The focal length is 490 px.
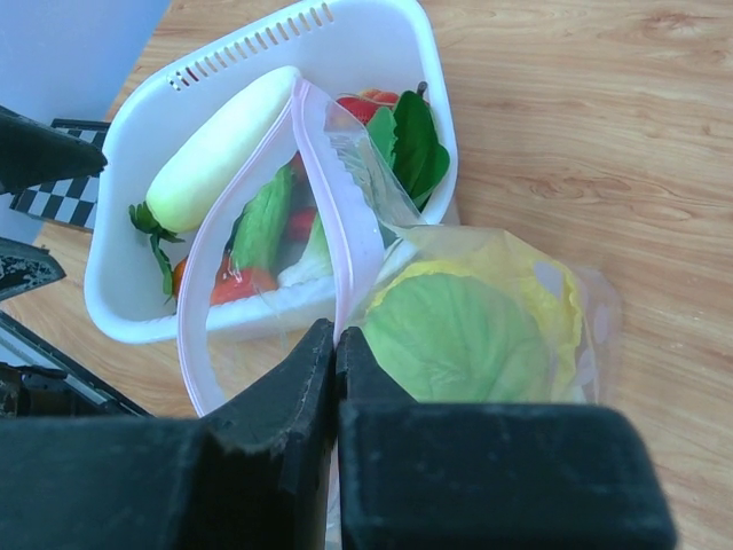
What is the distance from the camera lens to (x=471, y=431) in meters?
0.033

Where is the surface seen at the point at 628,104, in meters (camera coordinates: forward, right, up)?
(0.452, 0.240, 0.156)

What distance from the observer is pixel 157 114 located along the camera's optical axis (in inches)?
20.00

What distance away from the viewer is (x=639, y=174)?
1.399ft

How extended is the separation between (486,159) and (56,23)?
0.689 meters

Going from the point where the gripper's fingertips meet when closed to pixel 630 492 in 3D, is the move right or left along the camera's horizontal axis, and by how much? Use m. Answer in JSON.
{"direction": "right", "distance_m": 0.025}

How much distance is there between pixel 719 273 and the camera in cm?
37.9

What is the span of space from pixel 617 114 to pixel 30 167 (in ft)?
1.525

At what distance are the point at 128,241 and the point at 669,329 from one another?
1.596ft

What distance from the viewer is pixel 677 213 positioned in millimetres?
404

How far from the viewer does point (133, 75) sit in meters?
0.784

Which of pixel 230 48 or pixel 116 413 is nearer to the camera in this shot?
pixel 230 48

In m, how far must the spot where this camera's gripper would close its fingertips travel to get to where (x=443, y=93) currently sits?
0.266

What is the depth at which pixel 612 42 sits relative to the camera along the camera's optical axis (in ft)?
1.571

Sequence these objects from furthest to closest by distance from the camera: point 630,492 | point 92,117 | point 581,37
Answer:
point 92,117, point 581,37, point 630,492

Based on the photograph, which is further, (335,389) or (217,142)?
(217,142)

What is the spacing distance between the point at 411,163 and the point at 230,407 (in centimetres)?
25.9

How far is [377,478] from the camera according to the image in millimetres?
31

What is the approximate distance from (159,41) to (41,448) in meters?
0.907

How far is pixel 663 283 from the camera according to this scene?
1.283ft

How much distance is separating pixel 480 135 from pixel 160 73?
332 millimetres

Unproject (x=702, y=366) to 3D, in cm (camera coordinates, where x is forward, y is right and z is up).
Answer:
(36.4, 24.7, -6.7)

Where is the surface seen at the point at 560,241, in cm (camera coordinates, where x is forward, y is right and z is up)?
(43.4, 17.0, 3.0)

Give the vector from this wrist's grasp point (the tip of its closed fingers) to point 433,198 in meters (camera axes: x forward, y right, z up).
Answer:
(0.174, 0.053, 0.067)

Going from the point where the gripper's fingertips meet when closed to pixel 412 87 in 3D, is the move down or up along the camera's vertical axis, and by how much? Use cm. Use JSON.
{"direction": "up", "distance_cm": 19.0}

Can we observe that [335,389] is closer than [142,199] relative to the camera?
Yes

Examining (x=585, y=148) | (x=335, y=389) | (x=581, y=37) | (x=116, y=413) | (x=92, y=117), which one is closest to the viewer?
(x=335, y=389)
